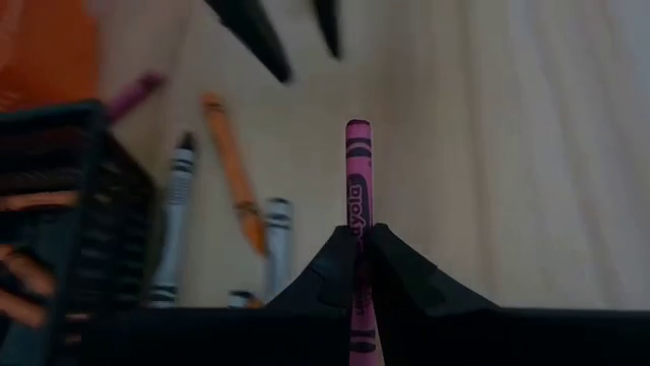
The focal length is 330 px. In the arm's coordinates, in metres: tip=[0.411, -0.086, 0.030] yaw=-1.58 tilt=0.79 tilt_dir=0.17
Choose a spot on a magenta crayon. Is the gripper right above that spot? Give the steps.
Magenta crayon: at (358, 167)
Going straight down, the gripper lands at: (366, 258)
Error right in the picture ≈ 0.002 m
Error up in the picture ≈ 0.021 m
Picture right, in the arm's axes = (cos(yaw), sin(yaw)) = (cos(-1.58), sin(-1.58)) = (-0.009, -1.000)
Picture up, in the arm's axes = (-sin(yaw), cos(yaw)) = (1.000, -0.009)
Move = error right * picture right + error up * picture up = 0.002 * (-0.009, -1.000) + 0.021 * (1.000, -0.009) = (0.021, -0.002) m
New position = tip + move = (0.411, -0.086) + (0.021, -0.002) = (0.432, -0.088) m
Distance to move = sqrt(0.021^2 + (-0.002)^2) = 0.021 m
Lined up (within 0.02 m)? 0.021 >= 0.02, so no
